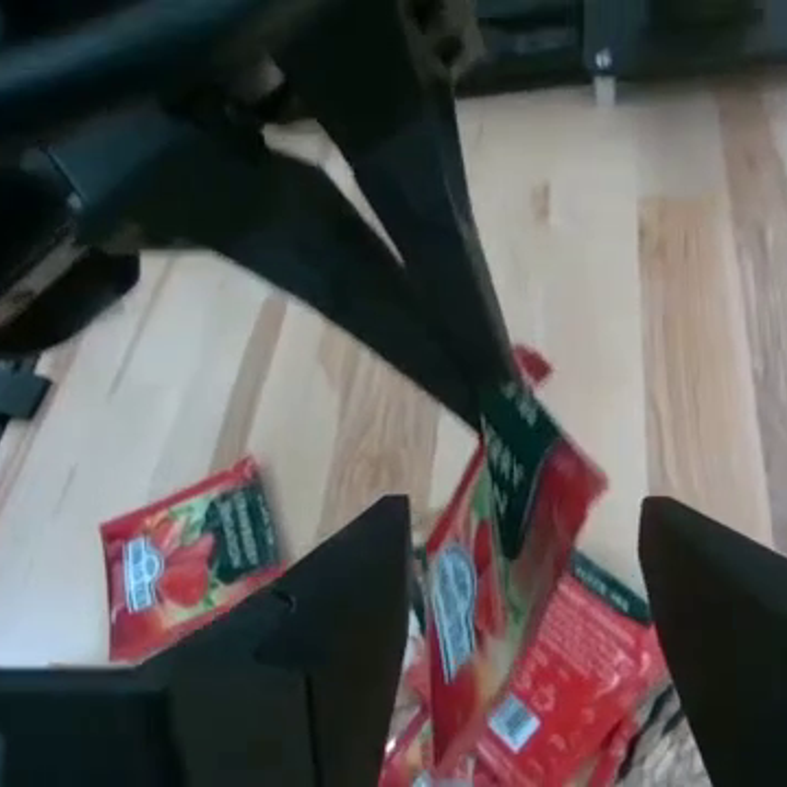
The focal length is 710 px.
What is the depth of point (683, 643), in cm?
9.0
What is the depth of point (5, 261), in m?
0.130
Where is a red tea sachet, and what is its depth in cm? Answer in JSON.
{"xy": [186, 547], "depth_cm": 29.7}
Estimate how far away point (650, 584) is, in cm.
10.1
